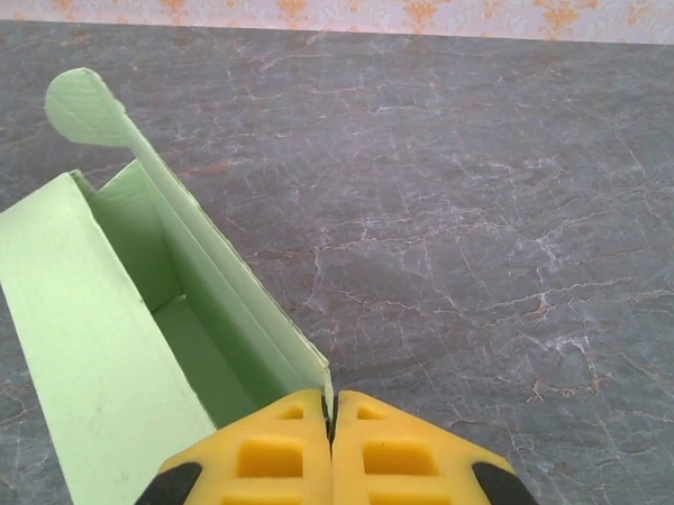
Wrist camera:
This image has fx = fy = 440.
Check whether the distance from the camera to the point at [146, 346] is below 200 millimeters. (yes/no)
yes
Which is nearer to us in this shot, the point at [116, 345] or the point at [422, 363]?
the point at [116, 345]
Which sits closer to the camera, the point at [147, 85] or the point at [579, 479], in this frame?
the point at [579, 479]
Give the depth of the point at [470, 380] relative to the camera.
approximately 227 millimeters
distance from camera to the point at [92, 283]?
approximately 140 millimeters
